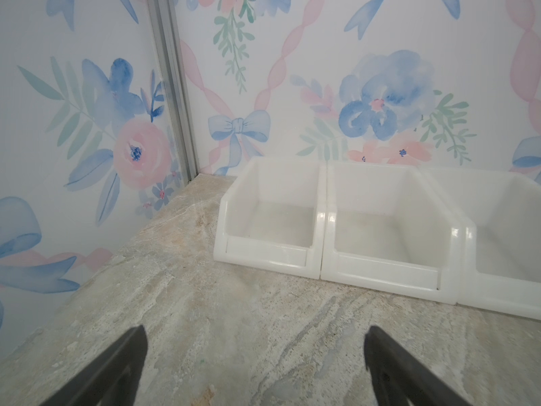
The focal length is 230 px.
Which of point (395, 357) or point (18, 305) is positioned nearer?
point (395, 357)

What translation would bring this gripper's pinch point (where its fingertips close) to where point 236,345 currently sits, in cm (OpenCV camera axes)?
(-2.5, 7.1, 11.5)

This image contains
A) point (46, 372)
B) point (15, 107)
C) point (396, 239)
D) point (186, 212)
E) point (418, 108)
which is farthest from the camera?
point (418, 108)

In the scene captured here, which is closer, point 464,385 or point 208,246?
point 464,385

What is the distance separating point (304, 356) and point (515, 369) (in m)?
0.169

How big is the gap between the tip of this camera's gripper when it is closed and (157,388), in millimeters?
149

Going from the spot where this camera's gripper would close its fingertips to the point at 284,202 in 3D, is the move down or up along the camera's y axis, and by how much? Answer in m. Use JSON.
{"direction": "up", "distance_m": 0.053}

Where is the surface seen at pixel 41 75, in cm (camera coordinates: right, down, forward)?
(-26.7, -13.9, 25.0)

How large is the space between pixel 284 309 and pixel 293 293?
0.074 feet

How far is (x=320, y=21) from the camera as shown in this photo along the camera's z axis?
1.299 feet

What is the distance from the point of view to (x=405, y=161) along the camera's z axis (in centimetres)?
46.5

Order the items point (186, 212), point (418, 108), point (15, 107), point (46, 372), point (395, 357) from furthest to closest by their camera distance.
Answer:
1. point (418, 108)
2. point (186, 212)
3. point (15, 107)
4. point (46, 372)
5. point (395, 357)

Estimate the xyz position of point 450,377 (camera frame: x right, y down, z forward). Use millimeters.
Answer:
(145, 132, 192)

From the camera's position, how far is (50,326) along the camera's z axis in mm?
217

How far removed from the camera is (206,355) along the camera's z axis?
200 millimetres

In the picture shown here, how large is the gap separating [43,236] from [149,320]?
17.8 cm

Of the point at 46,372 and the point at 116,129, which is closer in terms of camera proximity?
the point at 46,372

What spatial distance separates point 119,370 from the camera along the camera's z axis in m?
0.072

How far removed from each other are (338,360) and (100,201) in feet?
1.233

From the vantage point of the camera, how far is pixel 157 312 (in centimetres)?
23.4

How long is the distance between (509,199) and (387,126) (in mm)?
201

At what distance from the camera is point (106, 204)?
347 millimetres

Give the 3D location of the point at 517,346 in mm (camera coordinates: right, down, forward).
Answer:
(214, 117, 212)

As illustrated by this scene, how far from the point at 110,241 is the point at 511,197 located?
589mm

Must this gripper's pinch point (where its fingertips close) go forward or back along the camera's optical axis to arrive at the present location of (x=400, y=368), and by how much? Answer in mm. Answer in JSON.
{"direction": "back", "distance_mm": 19}

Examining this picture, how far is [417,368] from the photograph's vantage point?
0.235 feet

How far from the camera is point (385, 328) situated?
22.7 cm
